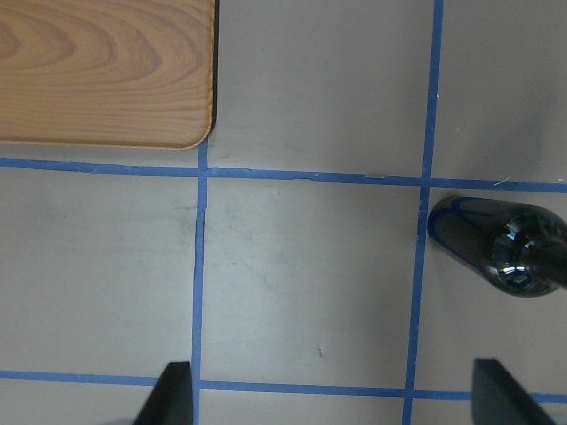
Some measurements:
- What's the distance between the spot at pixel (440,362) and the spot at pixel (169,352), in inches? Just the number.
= 12.0
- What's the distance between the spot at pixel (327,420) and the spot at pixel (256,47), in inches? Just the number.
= 16.5
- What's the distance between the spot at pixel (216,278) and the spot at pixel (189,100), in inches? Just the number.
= 7.7
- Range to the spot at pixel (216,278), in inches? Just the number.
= 20.0
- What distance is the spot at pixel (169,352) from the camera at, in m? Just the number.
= 0.519
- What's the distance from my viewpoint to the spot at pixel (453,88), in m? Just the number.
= 0.480
